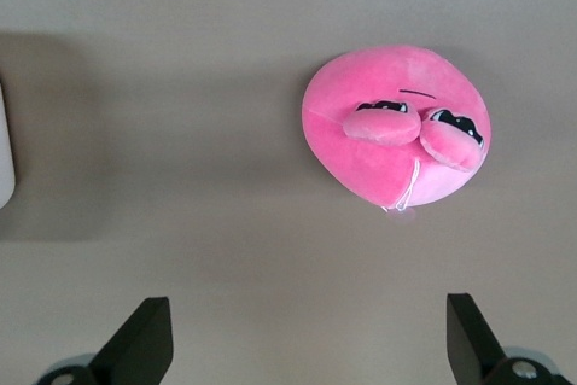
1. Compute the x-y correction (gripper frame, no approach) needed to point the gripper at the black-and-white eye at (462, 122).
right by 4.5 inches, up by 1.7 inches
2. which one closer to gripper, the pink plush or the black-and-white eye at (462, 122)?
the pink plush
